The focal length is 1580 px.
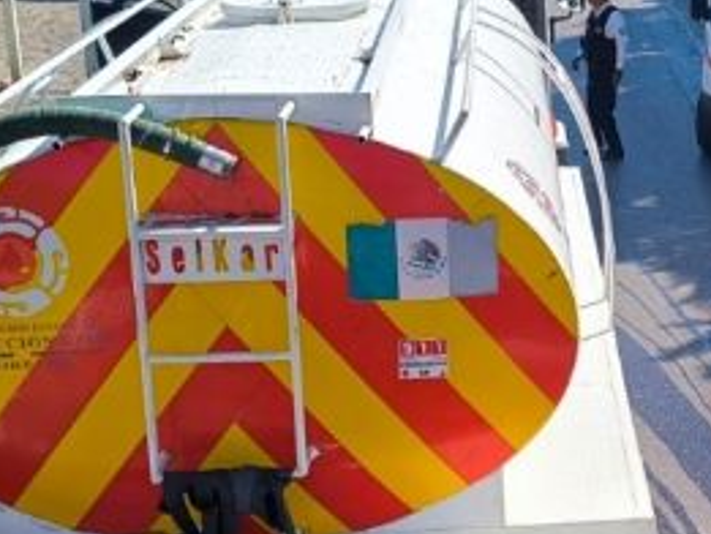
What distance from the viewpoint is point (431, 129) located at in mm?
4437

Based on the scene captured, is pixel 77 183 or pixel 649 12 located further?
pixel 649 12

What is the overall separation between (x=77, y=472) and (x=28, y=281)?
0.58m

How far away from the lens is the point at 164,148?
13.2 ft

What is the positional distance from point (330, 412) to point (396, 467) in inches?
9.8

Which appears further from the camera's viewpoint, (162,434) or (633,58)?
(633,58)

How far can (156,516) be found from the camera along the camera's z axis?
15.1 feet

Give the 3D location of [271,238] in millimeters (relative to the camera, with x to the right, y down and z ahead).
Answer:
(-210, -76, 4226)

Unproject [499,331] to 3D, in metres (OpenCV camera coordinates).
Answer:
(0.40, 0.18, 4.38)

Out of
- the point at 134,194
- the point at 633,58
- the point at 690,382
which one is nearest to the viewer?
the point at 134,194

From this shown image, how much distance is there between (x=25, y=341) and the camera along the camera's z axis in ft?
14.4

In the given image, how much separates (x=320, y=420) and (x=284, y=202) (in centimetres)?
65

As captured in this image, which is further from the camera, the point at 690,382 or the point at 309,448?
the point at 690,382

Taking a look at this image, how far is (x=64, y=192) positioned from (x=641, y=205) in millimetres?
8788

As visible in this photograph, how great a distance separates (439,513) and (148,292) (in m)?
1.07

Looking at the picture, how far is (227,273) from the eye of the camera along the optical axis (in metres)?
4.26

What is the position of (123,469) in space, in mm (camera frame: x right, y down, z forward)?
(-613, 551, 4542)

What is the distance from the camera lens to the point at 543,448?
5.05 meters

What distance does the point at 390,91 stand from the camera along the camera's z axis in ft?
15.2

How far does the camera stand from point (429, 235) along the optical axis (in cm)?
428

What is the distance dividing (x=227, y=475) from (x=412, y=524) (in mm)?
581

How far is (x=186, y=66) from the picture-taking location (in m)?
5.02

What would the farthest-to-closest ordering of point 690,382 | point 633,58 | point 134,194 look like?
point 633,58, point 690,382, point 134,194
